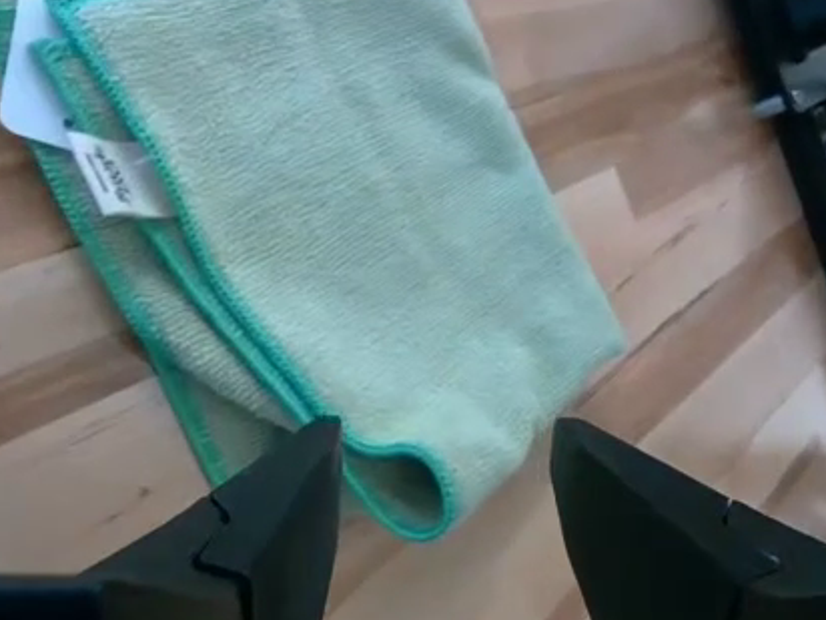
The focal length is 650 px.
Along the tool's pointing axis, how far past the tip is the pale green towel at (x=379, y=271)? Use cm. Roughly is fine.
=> 14 centimetres
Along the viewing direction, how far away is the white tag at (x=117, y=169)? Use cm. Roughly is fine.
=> 18 centimetres
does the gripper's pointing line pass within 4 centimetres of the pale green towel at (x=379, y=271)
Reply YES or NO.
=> YES
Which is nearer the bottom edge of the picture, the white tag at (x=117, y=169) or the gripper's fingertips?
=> the gripper's fingertips
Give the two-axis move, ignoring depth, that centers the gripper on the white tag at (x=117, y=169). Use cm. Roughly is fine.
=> 9 centimetres left, 4 centimetres up
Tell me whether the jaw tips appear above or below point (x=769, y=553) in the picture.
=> above
